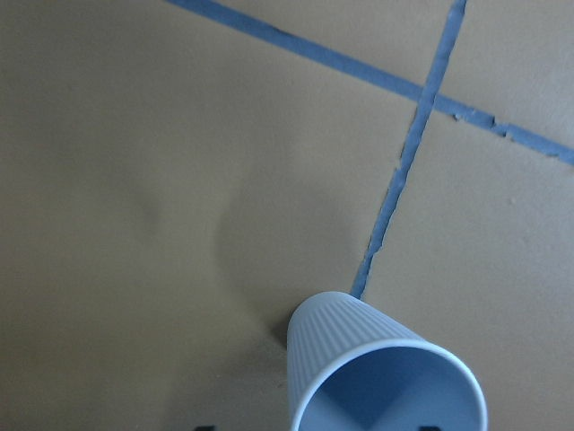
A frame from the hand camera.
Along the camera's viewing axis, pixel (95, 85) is 231 millimeters out.
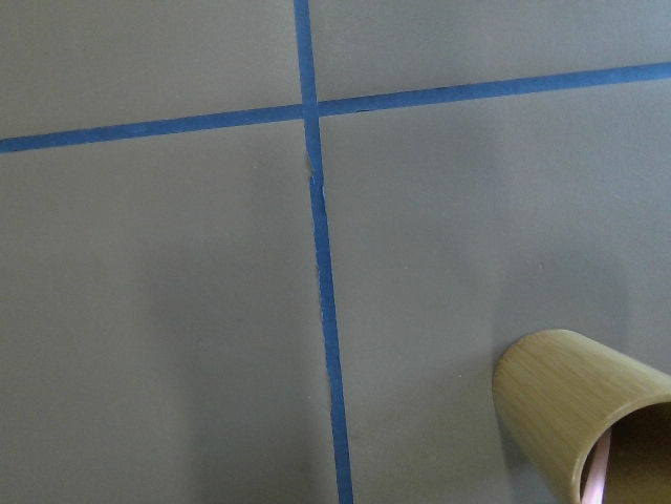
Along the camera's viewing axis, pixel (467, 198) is 323 millimeters out.
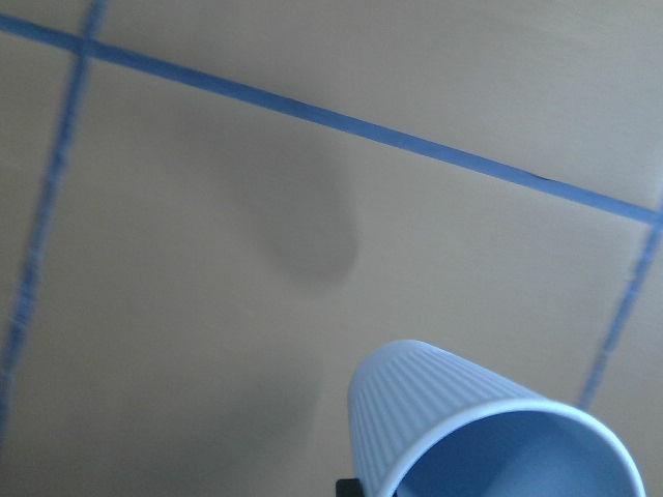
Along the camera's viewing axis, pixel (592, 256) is 340 millimeters out.
